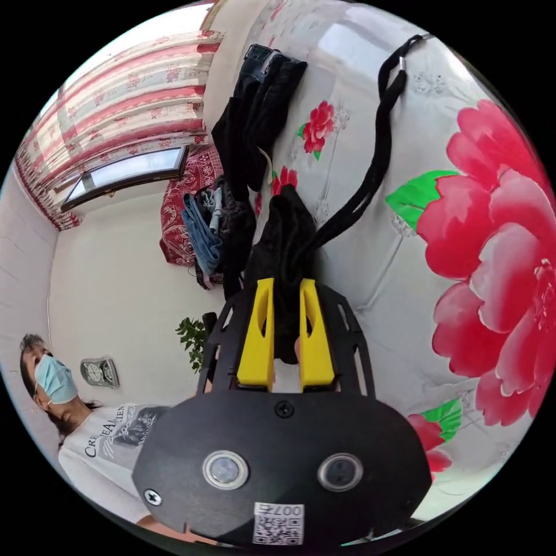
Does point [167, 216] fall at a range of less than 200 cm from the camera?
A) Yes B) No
A
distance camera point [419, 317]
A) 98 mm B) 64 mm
A
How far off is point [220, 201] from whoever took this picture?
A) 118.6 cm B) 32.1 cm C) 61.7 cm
C
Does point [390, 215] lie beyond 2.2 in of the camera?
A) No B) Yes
B
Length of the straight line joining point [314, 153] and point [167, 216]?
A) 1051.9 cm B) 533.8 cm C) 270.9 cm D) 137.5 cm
D
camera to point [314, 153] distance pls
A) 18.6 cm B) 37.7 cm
A
